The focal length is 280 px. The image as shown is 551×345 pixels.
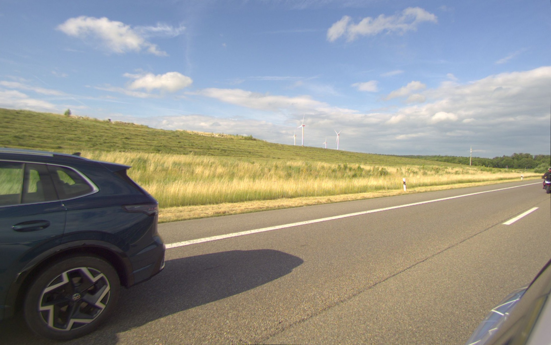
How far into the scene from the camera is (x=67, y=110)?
6794cm

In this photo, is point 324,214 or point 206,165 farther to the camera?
point 206,165

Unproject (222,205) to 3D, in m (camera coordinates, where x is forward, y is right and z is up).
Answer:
(12.66, -2.21, -1.53)

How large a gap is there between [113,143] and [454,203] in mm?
38069

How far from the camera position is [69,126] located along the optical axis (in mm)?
47299

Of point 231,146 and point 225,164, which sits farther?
point 231,146

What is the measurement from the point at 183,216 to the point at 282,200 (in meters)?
6.27

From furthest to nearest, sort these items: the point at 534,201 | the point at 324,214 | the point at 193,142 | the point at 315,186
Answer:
the point at 193,142 > the point at 315,186 > the point at 534,201 > the point at 324,214

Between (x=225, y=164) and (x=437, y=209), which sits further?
(x=225, y=164)

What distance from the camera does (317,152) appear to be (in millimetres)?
75731

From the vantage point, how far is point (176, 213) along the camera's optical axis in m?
9.63

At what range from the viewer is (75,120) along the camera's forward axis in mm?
58110

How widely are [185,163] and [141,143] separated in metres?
16.0

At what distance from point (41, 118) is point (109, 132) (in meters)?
13.6

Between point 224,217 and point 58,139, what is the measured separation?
3538cm

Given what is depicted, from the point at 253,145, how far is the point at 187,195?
177ft

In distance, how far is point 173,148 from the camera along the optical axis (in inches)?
1683

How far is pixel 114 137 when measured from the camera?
4386cm

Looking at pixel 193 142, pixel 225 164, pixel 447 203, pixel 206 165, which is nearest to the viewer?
pixel 447 203

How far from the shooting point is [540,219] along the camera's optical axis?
8.66 meters

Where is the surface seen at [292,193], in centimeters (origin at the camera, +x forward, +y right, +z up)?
(1674, 124, -138)

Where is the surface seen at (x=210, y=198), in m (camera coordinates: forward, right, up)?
(13.32, -2.87, -1.32)

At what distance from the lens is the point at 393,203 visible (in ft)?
43.2
